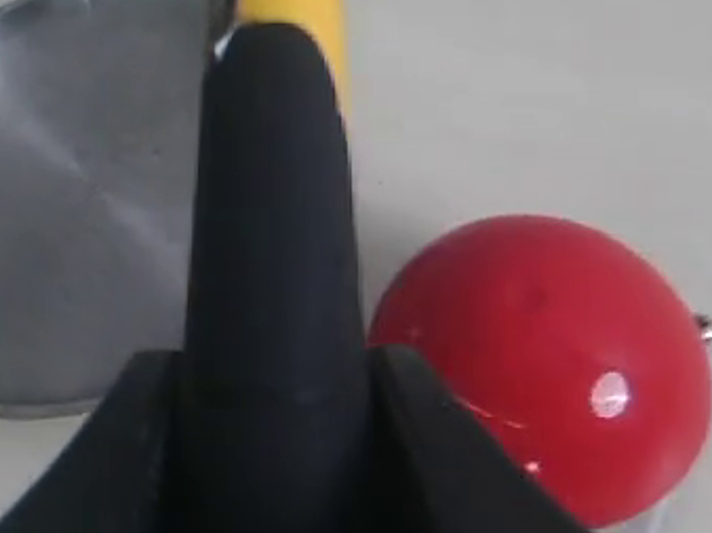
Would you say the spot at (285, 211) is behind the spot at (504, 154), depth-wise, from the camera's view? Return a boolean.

False

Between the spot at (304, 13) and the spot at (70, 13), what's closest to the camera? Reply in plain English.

The spot at (304, 13), it seems.

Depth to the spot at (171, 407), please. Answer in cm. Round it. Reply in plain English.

Around 10cm.

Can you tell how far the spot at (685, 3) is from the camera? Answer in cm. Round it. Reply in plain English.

That's 43cm.

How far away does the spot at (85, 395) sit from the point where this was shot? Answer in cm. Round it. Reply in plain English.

Roughly 36cm.

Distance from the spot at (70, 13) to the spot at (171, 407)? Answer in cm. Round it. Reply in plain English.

Close to 39cm.

